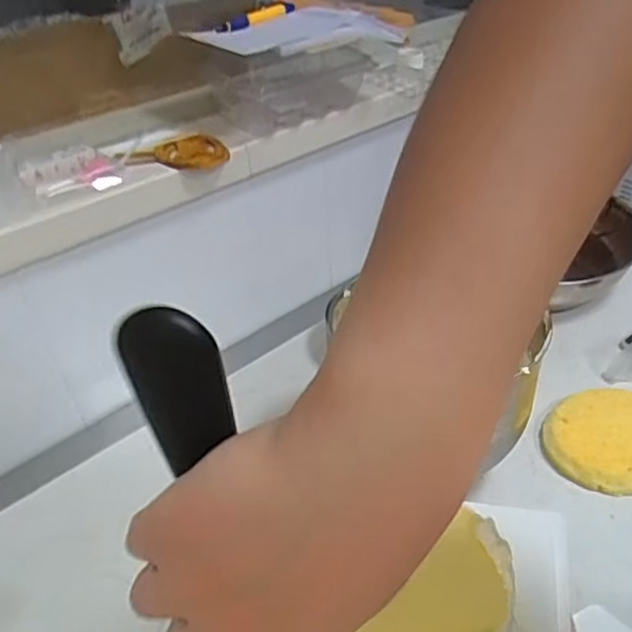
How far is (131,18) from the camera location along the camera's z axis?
0.883 meters

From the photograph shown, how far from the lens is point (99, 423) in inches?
35.51

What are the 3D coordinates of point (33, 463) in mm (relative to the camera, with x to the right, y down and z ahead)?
(-350, 196, 861)

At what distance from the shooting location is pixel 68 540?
0.715m

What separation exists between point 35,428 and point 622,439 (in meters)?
0.742

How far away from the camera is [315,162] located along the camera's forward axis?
98.1 cm

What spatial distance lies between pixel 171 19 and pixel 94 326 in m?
0.388

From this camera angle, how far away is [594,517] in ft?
2.229

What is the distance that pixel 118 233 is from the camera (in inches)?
32.64

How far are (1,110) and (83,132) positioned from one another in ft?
0.273

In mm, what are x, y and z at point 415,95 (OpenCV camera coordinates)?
(160, -318, 1036)

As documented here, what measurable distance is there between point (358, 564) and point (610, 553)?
0.570 m

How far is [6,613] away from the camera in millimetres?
652

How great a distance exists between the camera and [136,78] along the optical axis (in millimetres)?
947

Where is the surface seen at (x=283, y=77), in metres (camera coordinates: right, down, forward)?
(-0.030, -0.301, 0.945)

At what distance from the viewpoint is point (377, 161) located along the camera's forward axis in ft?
3.500

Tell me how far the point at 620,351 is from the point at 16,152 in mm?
808
